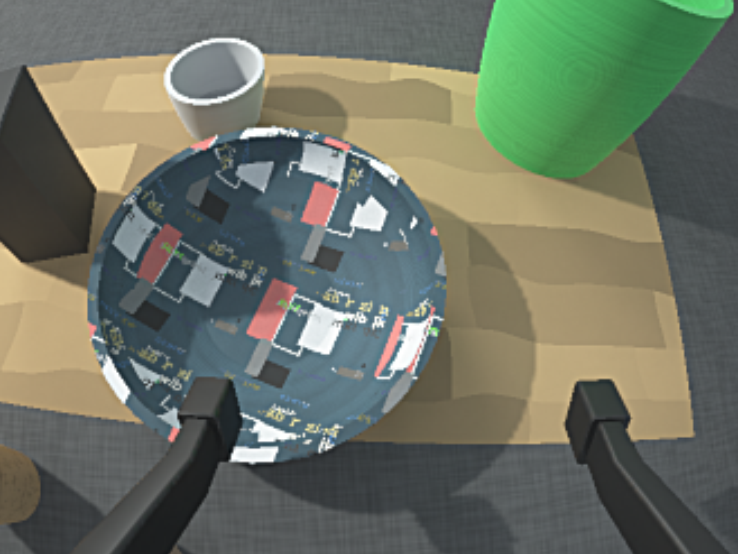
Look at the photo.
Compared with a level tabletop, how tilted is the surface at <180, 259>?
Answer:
26°
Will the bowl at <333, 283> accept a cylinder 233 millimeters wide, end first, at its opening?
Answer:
No
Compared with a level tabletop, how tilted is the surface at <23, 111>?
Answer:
90°
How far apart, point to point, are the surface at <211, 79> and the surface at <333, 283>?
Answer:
128 millimeters
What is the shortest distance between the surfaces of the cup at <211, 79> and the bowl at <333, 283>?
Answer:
19 millimeters
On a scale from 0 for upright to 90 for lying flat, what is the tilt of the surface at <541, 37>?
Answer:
2°
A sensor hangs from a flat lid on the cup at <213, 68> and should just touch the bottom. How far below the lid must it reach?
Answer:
29 millimeters
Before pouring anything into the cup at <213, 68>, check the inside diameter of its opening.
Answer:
41 millimeters
